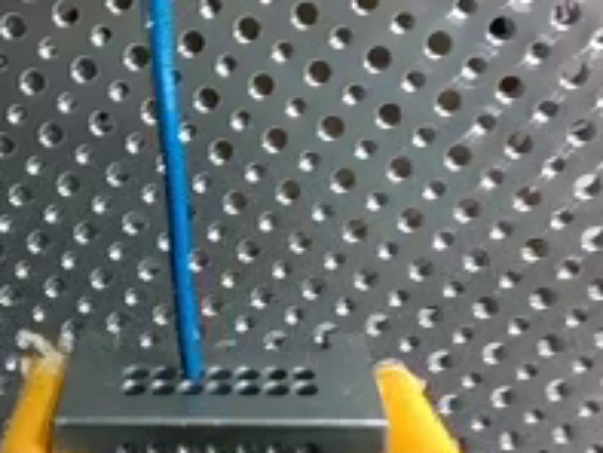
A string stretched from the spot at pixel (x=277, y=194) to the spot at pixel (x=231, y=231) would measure 0.9in.
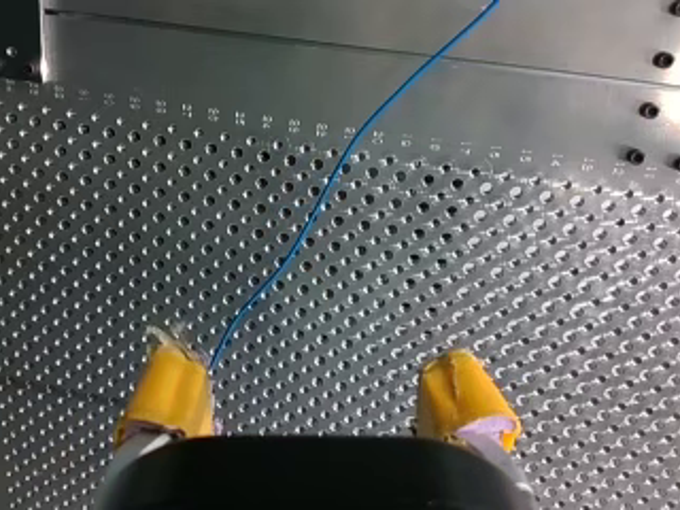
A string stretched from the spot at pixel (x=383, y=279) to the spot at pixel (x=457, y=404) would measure 14.6in.
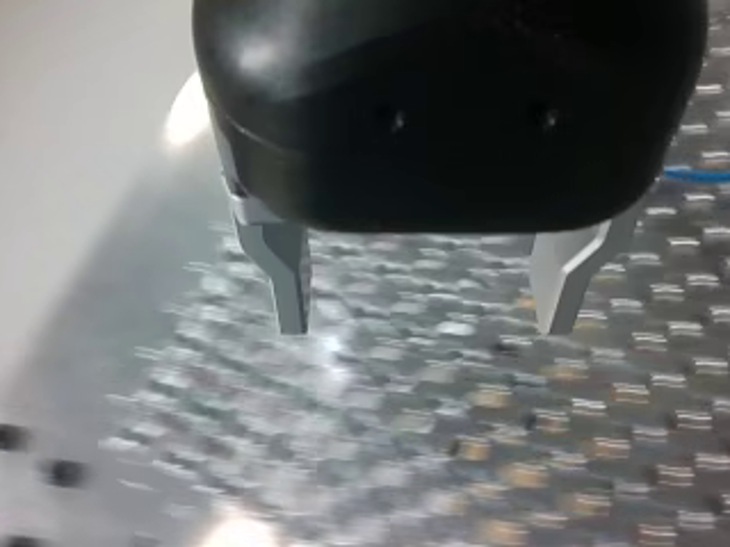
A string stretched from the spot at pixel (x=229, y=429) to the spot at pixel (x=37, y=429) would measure 3.1in.
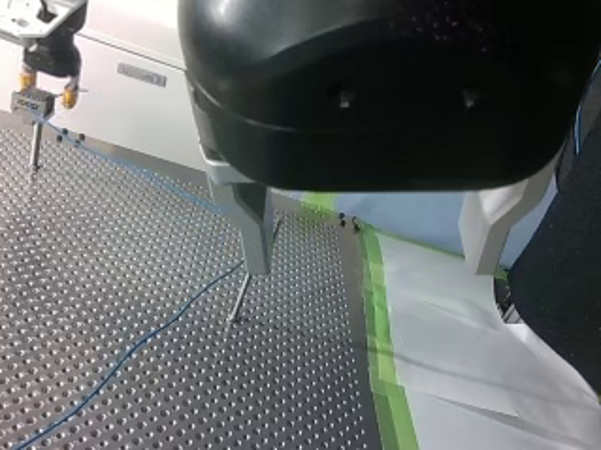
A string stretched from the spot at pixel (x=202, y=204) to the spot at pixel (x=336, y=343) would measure 14.1in.
